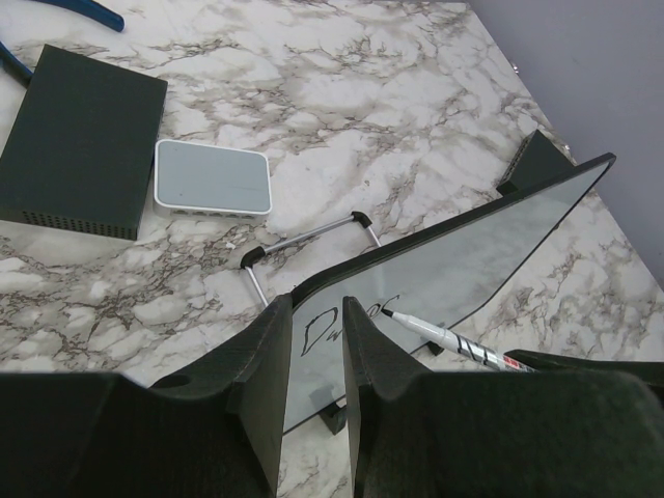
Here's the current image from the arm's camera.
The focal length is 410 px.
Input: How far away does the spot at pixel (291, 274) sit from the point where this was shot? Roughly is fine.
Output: 389 millimeters
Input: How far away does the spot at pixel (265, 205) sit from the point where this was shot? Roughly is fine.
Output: 382 millimeters
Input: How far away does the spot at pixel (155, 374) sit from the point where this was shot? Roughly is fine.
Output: 307 millimeters
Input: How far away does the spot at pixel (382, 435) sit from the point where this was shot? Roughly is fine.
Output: 52 millimeters
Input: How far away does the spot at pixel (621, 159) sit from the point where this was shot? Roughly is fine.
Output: 688 millimeters
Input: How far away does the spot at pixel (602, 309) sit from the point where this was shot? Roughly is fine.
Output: 582 millimeters
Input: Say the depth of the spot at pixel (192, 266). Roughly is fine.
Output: 351 millimeters
